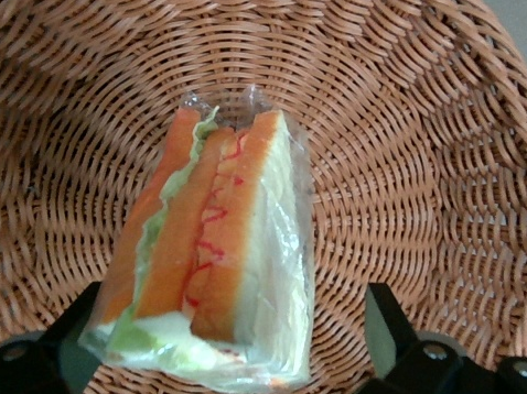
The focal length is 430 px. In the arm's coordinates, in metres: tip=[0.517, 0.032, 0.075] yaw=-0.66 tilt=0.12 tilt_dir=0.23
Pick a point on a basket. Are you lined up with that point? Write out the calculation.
Basket: pixel (53, 88)
Spot straight below the gripper: (243, 292)
Error right in the picture ≈ -0.089 m
Error up in the picture ≈ 0.083 m
Picture right, in the arm's axes = (cos(yaw), sin(yaw)) = (cos(-0.66), sin(-0.66)) = (0.790, -0.613)
Picture up, in the arm's axes = (-sin(yaw), cos(yaw)) = (0.613, 0.790)
Move = error right · picture right + error up · picture up = -0.089 · (0.790, -0.613) + 0.083 · (0.613, 0.790) = (-0.019, 0.120) m
Target = tip + move = (0.517, 0.032) + (-0.019, 0.120) = (0.498, 0.152) m
Length of the move = √((-0.019)² + 0.120²) = 0.121 m
Lined up (within 0.02 m)? 0.121 ≥ 0.02, so no
